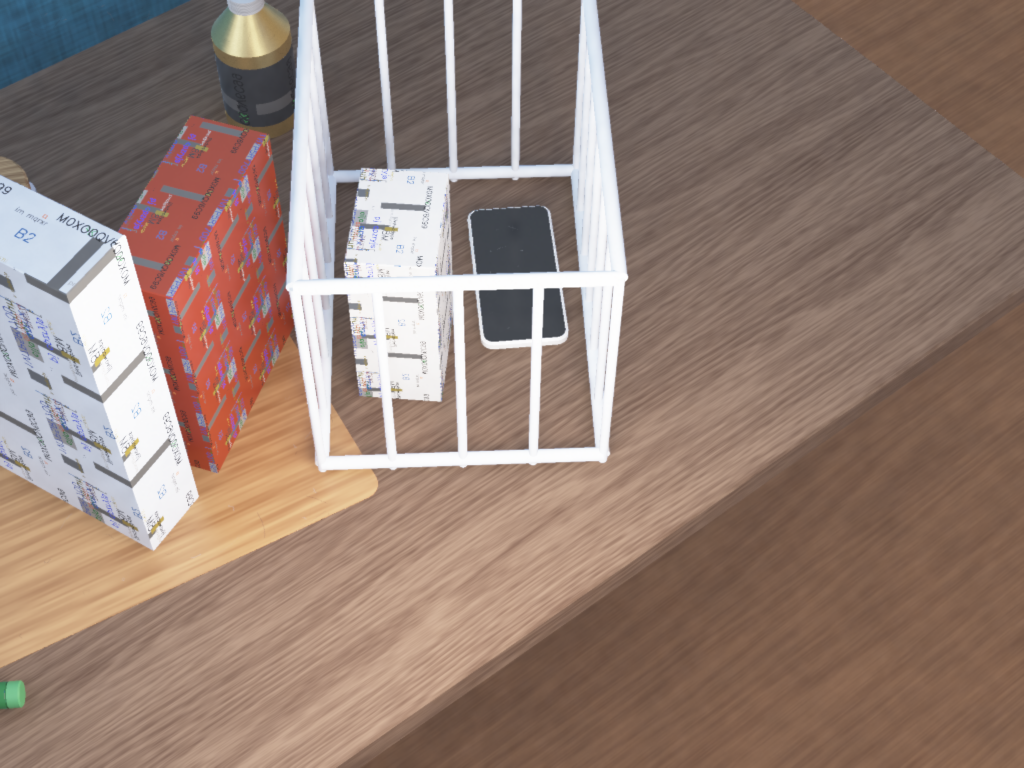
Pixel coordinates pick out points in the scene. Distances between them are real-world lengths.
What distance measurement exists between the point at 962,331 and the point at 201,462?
61.2 cm

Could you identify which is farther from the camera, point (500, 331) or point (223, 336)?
point (500, 331)

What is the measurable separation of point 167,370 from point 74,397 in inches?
3.53

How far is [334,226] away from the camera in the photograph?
1347 millimetres

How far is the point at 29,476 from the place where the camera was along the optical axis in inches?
47.11

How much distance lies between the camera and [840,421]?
125.8 centimetres

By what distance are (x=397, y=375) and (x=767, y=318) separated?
307mm

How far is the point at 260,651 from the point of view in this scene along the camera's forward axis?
3.693ft

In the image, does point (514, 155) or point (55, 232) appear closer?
point (55, 232)

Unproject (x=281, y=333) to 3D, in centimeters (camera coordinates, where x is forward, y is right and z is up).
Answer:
(126.9, -18.1, 4.0)

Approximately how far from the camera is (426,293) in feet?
3.758

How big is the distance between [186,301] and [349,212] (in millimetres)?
325

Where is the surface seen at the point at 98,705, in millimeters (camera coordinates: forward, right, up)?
(1101, -282, -219)

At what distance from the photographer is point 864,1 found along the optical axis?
8.302 ft

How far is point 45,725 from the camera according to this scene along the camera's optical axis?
3.582 ft

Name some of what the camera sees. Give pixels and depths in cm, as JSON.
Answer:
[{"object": "bottle", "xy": [255, 66], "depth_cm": 135.0}]

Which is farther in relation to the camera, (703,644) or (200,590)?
(703,644)

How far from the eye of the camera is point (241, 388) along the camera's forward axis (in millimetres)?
1212
